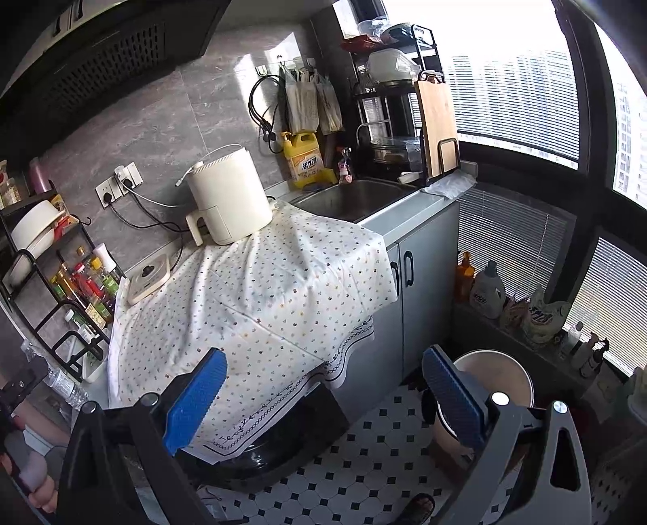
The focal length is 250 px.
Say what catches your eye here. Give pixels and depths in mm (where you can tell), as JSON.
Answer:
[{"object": "bottle", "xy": [65, 384]}, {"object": "sink", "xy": [356, 198], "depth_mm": 921}, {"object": "bin", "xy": [502, 374], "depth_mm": 473}]

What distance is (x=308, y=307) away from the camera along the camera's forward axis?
0.495 meters

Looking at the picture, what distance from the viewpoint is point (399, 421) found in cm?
101.1

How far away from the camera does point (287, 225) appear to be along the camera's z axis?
68.4 centimetres

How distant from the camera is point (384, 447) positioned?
3.045 feet

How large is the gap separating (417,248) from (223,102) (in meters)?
0.845

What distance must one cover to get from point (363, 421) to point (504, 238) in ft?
3.389

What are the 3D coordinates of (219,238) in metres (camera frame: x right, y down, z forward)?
(-0.315, -0.116, 0.704)

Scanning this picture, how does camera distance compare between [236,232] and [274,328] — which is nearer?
[274,328]

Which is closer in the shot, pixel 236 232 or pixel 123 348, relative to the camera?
pixel 123 348

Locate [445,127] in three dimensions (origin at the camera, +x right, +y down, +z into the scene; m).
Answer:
(0.380, -0.467, 0.602)

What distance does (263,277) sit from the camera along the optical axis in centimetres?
53.7

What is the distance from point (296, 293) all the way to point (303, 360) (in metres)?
0.159

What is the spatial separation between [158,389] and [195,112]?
0.862m

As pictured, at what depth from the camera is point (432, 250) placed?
728 millimetres

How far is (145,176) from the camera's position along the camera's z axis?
2.137 ft

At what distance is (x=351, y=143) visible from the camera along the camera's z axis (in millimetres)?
884
